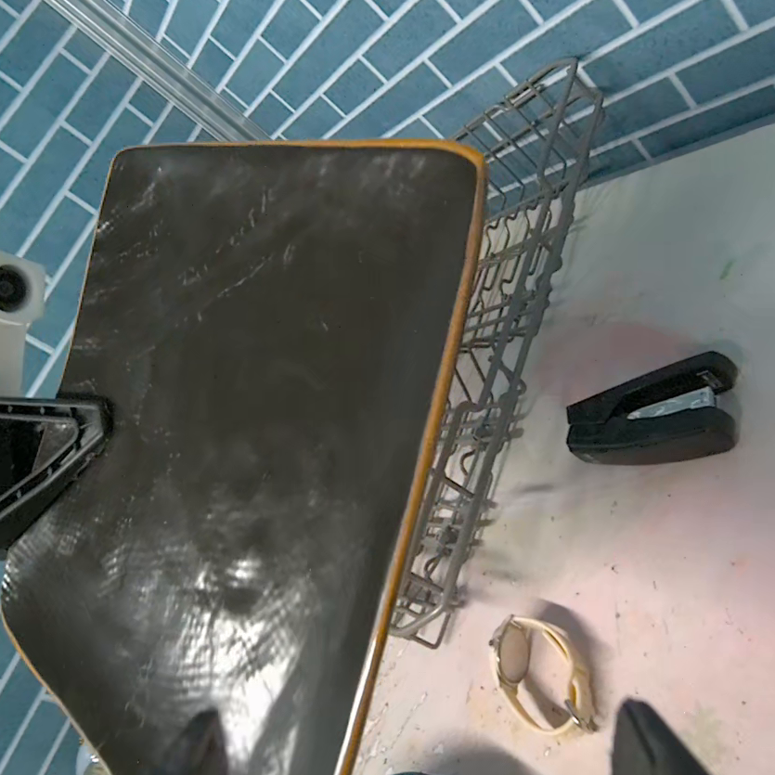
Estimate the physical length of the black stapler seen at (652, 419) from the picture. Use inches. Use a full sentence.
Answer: The span of the black stapler seen at (652, 419) along its longest direction is 3.6 inches.
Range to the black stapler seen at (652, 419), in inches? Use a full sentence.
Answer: The camera is separated from the black stapler seen at (652, 419) by 14.3 inches.
